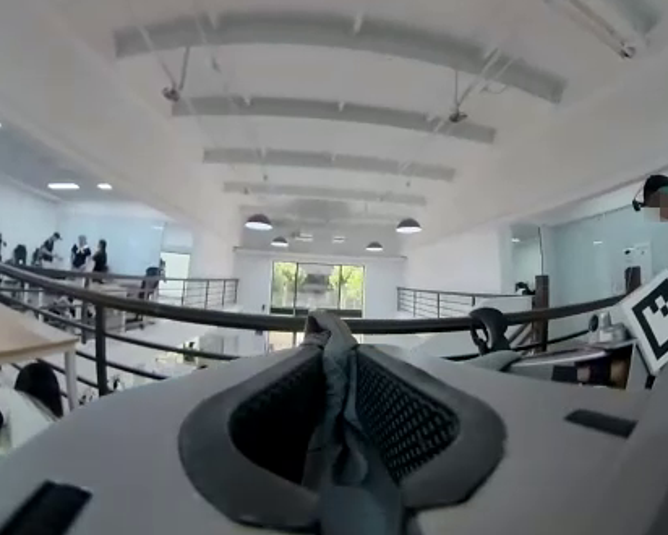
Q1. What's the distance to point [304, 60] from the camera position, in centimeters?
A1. 227.0 centimeters

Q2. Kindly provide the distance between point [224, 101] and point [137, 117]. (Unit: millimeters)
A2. 1314 millimeters

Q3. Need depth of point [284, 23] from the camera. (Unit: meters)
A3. 1.697 meters

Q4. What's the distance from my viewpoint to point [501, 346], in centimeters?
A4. 84.9 centimeters

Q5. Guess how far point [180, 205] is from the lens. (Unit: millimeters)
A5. 4049 millimeters

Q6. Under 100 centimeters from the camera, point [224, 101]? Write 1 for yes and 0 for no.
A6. 0

